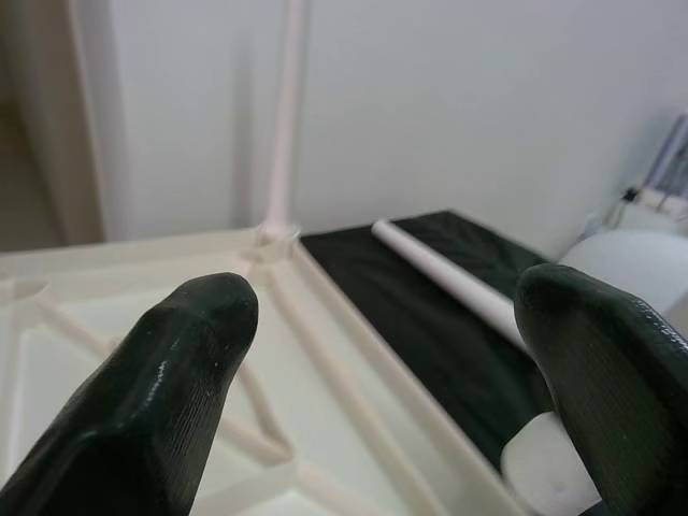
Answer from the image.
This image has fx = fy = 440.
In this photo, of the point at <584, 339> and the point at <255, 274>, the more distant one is the point at <255, 274>.
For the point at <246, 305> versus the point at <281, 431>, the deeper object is the point at <281, 431>.
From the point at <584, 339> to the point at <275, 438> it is 28.7 centimeters.
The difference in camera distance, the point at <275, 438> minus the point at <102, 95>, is -15.4 centimeters.
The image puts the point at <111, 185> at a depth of 51.3 centimeters.
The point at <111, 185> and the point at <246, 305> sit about 50.9 centimeters from each other.
